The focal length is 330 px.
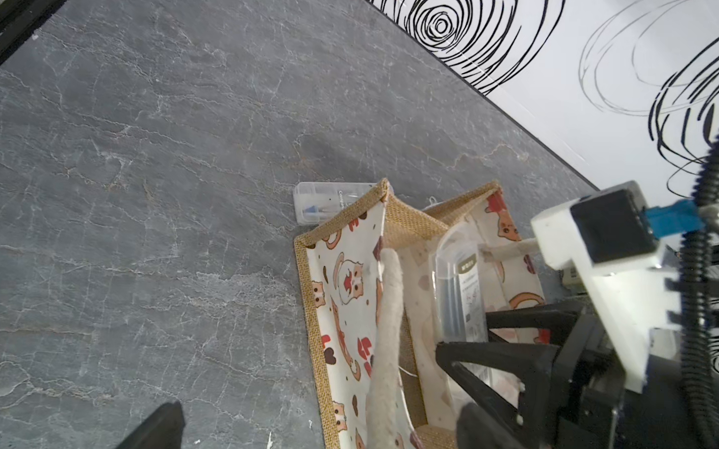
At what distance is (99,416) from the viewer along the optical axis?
0.723 ft

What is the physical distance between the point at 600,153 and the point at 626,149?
0.04m

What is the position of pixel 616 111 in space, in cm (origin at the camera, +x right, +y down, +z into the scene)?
(42.2, -17.7, 61.1)

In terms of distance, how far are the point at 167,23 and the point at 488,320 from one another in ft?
1.33

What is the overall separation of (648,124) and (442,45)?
0.36 meters

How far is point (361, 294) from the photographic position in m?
0.24

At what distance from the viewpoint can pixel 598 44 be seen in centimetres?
53.8

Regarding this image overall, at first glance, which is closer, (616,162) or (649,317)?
(649,317)

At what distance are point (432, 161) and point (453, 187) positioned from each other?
46 millimetres

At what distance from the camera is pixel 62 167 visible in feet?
0.80

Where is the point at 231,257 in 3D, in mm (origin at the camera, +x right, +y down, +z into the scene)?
(-121, 29, 300)

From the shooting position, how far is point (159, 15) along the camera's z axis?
12.71 inches

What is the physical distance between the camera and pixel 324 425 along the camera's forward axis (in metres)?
0.30

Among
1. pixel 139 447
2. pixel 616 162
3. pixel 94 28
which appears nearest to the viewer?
pixel 139 447

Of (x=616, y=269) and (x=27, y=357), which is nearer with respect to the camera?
(x=616, y=269)

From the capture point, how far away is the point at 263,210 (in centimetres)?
32.9

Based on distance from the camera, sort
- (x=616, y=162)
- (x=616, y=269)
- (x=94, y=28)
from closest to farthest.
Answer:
(x=616, y=269), (x=94, y=28), (x=616, y=162)

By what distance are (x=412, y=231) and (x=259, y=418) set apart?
0.650ft

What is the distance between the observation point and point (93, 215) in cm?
24.9

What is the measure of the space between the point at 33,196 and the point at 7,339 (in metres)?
0.10

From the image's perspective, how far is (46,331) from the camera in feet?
0.71

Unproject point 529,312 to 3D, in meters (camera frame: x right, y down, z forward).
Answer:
(0.122, 0.060, 0.261)

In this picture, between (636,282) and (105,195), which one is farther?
(105,195)
